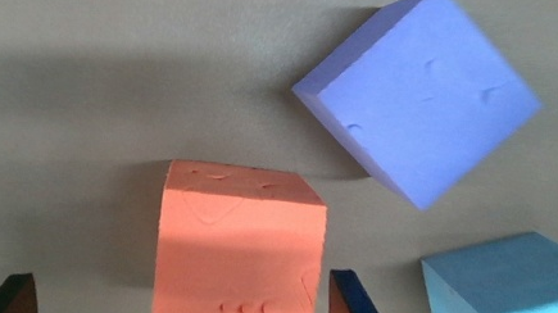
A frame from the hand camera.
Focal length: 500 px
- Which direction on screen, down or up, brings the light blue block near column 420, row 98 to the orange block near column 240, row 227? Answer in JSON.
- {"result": "down"}
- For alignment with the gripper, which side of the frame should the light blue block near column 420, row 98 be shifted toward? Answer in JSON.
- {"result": "left"}
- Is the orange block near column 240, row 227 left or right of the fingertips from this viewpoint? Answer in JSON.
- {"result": "right"}
